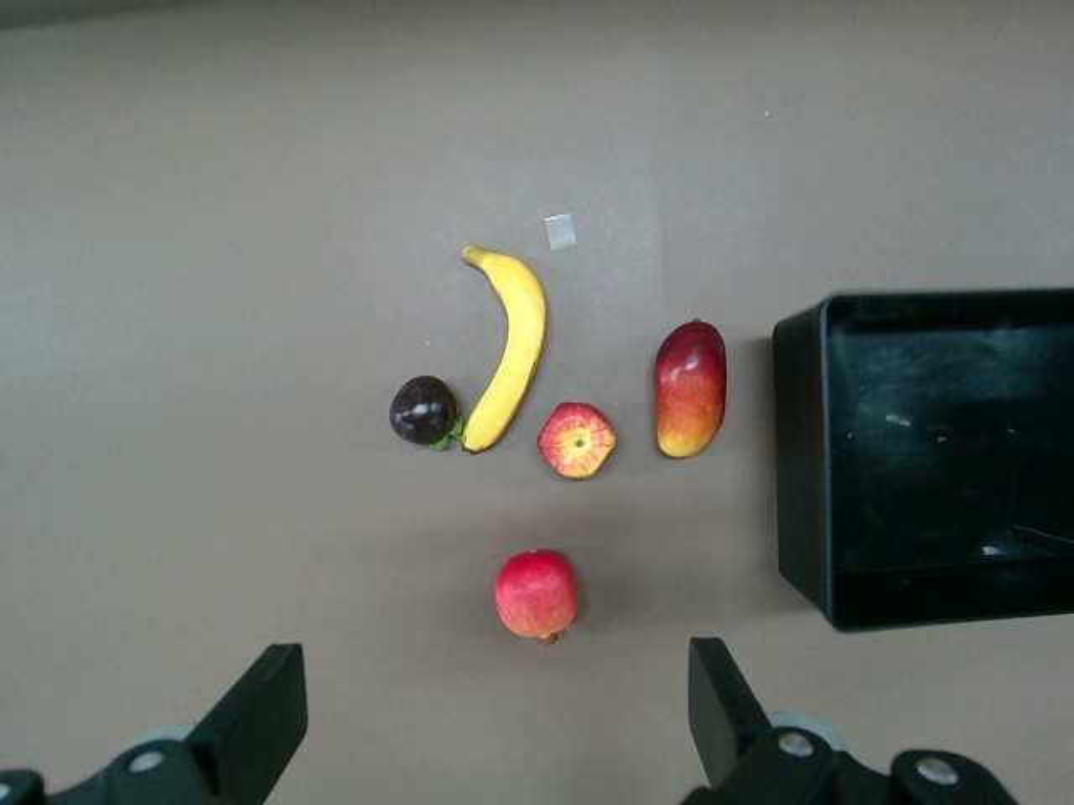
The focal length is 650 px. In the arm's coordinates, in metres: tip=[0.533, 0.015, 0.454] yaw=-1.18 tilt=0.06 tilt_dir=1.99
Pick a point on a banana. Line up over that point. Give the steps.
Banana: at (512, 346)
Spot straight below the gripper: (558, 440)
Error right in the image ≈ -0.040 m
Error up in the image ≈ 0.081 m
Image right, in the arm's axes = (cos(yaw), sin(yaw)) = (cos(-1.18), sin(-1.18)) = (0.381, -0.925)
Image up, in the arm's axes = (-sin(yaw), cos(yaw)) = (0.925, 0.381)
Move = error right × image right + error up × image up = -0.040 × (0.381, -0.925) + 0.081 × (0.925, 0.381) = (0.060, 0.068) m
New position = tip + move = (0.533, 0.015) + (0.060, 0.068) = (0.593, 0.083) m
Length of the move = √(0.060² + 0.068²) = 0.091 m
Already lined up (within 0.02 m)? 0.091 ≥ 0.02, so no
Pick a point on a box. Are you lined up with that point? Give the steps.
Box: at (802, 453)
Spot straight below the gripper: (558, 440)
Error right in the image ≈ 0.198 m
Error up in the image ≈ -0.010 m
Image right, in the arm's axes = (cos(yaw), sin(yaw)) = (cos(-1.18), sin(-1.18)) = (0.381, -0.925)
Image up, in the arm's axes = (-sin(yaw), cos(yaw)) = (0.925, 0.381)
Move = error right × image right + error up × image up = 0.198 × (0.381, -0.925) + (-0.010) × (0.925, 0.381) = (0.066, -0.187) m
New position = tip + move = (0.533, 0.015) + (0.066, -0.187) = (0.599, -0.172) m
Length of the move = √(0.066² + (-0.187)²) = 0.198 m
Lined up (within 0.02 m)? 0.198 ≥ 0.02, so no
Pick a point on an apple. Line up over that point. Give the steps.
Apple: at (576, 441)
Spot straight below the gripper: (558, 440)
Error right in the image ≈ 0.015 m
Error up in the image ≈ -0.002 m
Image right, in the arm's axes = (cos(yaw), sin(yaw)) = (cos(-1.18), sin(-1.18)) = (0.381, -0.925)
Image up, in the arm's axes = (-sin(yaw), cos(yaw)) = (0.925, 0.381)
Move = error right × image right + error up × image up = 0.015 × (0.381, -0.925) + (-0.002) × (0.925, 0.381) = (0.004, -0.015) m
New position = tip + move = (0.533, 0.015) + (0.004, -0.015) = (0.537, 0.000) m
Length of the move = √(0.004² + (-0.015)²) = 0.016 m
Already lined up (within 0.02 m)? 0.016 < 0.02, so yes
